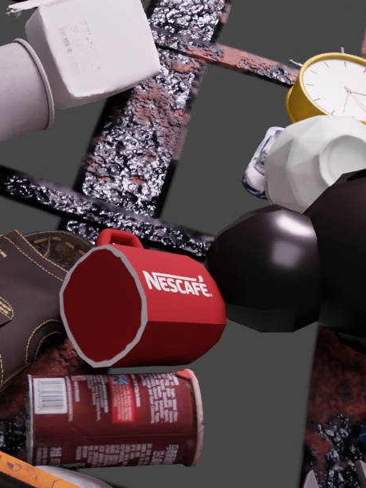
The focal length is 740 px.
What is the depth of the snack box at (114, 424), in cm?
53.5
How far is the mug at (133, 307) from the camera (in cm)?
56.4
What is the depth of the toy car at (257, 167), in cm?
72.0
